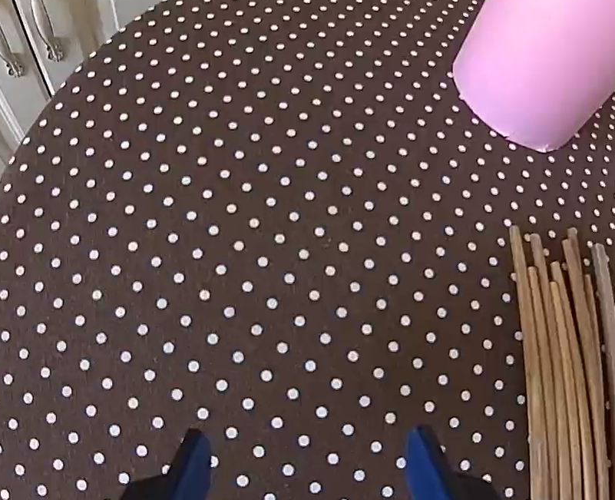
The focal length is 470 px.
Find the depth of the surface at x=314, y=121. Give it in m. Leave out the unit. Answer: 0.212
Find the depth of the surface at x=201, y=120. Give it in m. Leave out the unit. Answer: 0.205
Find the depth of the surface at x=381, y=474. Give it in m. Leave out the unit. Answer: 0.151
Find the depth of the surface at x=404, y=322. Give it in m. Leave out the unit. Answer: 0.178
Find the depth of the surface at x=237, y=207. Give it in m. Leave out the unit. Answer: 0.188
Find the depth of the surface at x=83, y=460. Give it in m. Leave out the unit. Answer: 0.139
If I'm looking through this camera, how far away is the surface at x=432, y=173? Give it in m. Leave out the unit. Answer: 0.210
